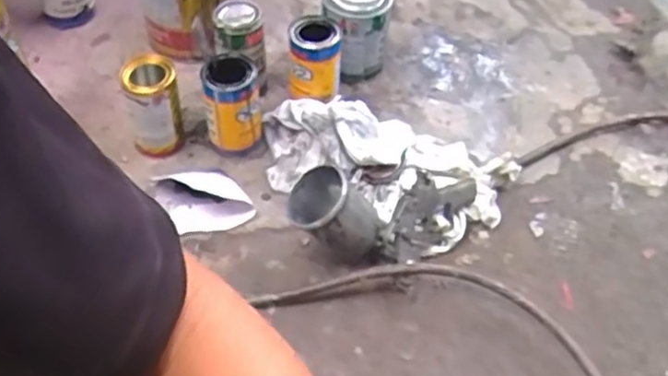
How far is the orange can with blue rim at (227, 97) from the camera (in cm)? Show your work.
Endpoints: (227, 53), (235, 153)
True size: about 13.5 cm
Size in the image = sqrt((235 - 227)^2 + (153 - 53)^2) = 100 px
Focal length: about 700 px
Distance = focal length * true size / size in the image = 700 * 13.5 / 100 = 94.5 cm
